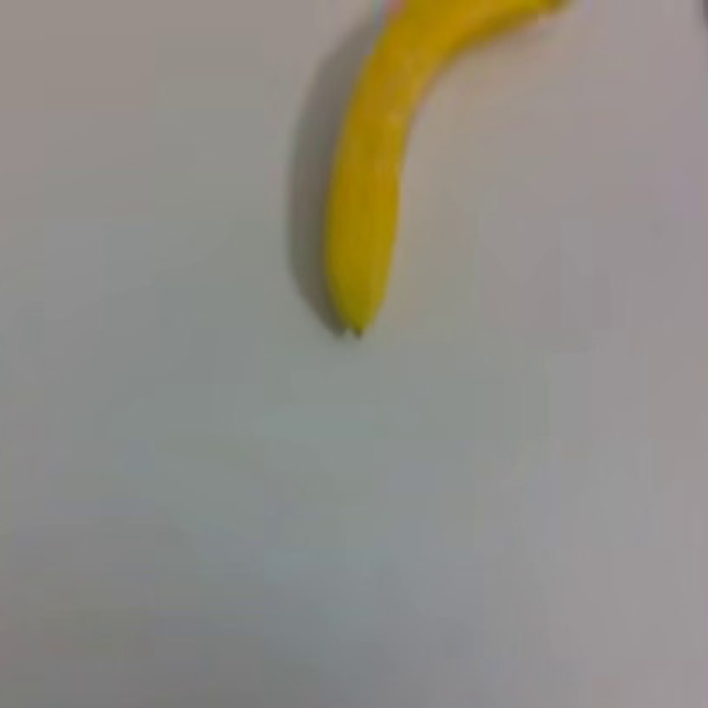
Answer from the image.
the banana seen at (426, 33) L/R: Right.
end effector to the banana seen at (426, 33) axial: 14 inches.
